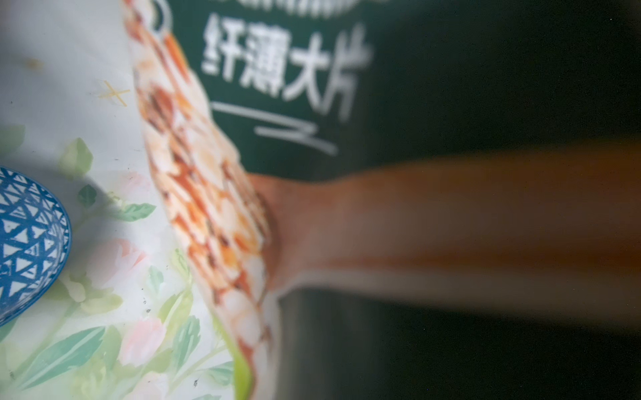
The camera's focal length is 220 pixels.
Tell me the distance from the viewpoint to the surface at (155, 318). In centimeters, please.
22.7 cm.

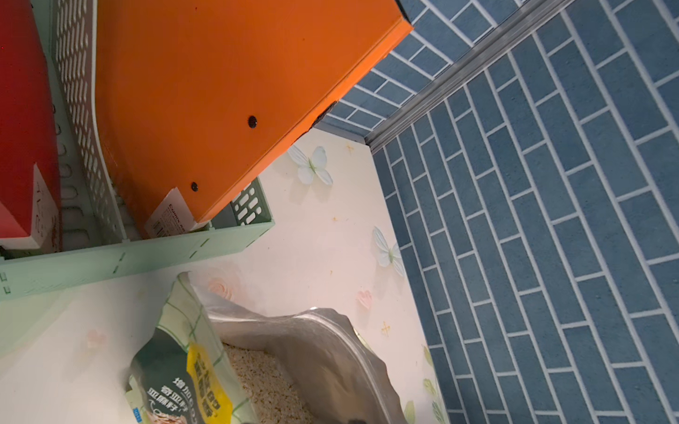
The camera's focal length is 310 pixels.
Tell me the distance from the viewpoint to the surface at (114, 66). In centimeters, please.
29.1 cm.

